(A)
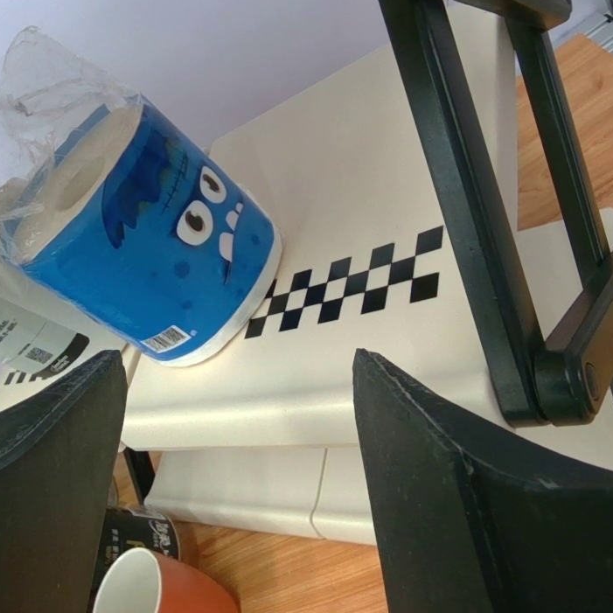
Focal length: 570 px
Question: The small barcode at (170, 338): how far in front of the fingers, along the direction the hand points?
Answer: Approx. 8.7 cm

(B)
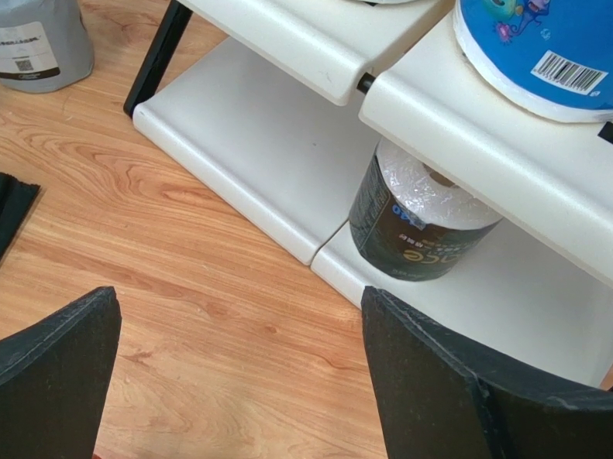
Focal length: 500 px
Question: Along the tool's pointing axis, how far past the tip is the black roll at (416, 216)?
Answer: Approx. 14.1 cm

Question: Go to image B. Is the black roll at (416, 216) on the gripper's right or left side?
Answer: Right

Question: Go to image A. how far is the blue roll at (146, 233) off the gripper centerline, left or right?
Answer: 4.2 cm to the left

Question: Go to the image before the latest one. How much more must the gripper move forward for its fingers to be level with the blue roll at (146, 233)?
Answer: Approx. 10.6 cm

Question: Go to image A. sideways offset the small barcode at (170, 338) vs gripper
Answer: 3.4 cm to the left

